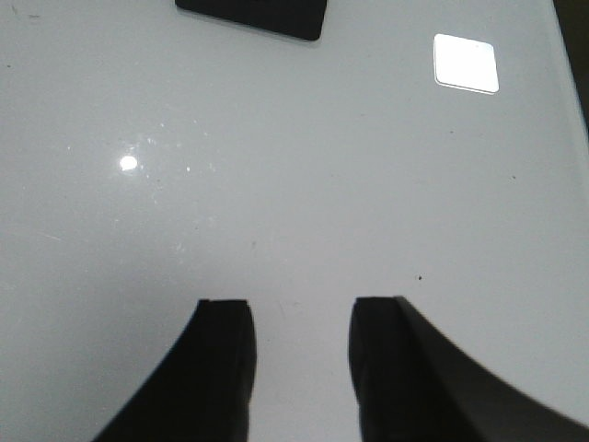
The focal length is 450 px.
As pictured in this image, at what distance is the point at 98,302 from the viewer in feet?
1.15

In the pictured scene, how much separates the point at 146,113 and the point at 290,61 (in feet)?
0.54

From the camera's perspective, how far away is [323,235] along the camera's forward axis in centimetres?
40.6

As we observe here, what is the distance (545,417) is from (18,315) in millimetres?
365

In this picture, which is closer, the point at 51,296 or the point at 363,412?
the point at 363,412

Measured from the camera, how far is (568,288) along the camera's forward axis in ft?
1.38

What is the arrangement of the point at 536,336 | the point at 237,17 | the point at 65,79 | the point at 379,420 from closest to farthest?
1. the point at 379,420
2. the point at 536,336
3. the point at 65,79
4. the point at 237,17

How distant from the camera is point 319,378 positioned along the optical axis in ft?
1.15

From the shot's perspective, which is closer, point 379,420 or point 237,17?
point 379,420

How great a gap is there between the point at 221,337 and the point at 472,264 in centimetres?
36.9

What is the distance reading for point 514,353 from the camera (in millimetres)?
385

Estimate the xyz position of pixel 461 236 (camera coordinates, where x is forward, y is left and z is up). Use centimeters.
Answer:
(42.8, -16.0, -2.4)

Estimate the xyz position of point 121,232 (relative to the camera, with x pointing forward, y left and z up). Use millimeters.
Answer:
(379, 141, -18)

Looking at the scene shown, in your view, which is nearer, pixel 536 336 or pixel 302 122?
pixel 536 336

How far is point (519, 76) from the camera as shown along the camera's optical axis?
0.54 m

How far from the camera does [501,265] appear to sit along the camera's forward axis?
420mm

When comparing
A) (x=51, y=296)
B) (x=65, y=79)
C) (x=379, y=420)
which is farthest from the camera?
(x=65, y=79)

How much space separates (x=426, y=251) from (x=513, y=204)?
0.372ft

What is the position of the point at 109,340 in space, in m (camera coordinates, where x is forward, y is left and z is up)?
(0.341, 0.136, -0.097)

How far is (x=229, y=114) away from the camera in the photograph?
1.472 feet

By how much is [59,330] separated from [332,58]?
14.77 inches

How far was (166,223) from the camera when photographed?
388 millimetres

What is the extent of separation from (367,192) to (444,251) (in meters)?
0.09
